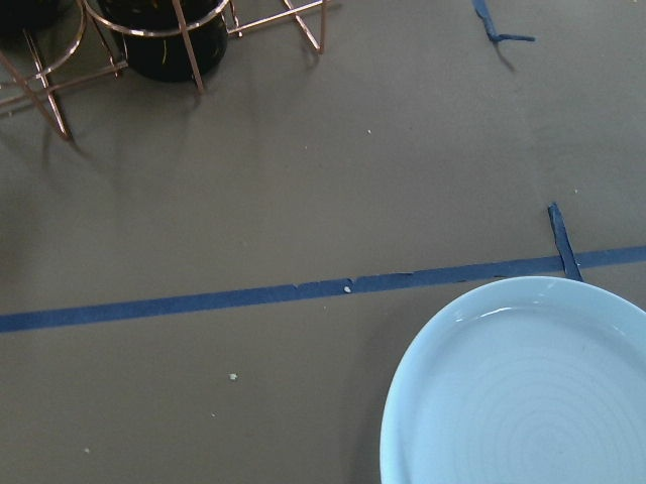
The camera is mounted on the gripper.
In the comparison between pixel <86, 350> and pixel <556, 86>, the closer to the camera is pixel <86, 350>.
In the comparison between pixel <306, 131> and pixel <302, 443>, the closer to the camera is pixel <302, 443>.
Pixel <309, 364> sits 9.9 in from the camera.
The depth at pixel <326, 433> is 9.4 in.
Measured from the camera, pixel <143, 270> is 10.4 in away.
The vector from pixel <309, 364> to pixel <143, 270> has a length of 4.2 in.
The straight-line distance between pixel <556, 86> and pixel <326, 433> is 11.2 in.
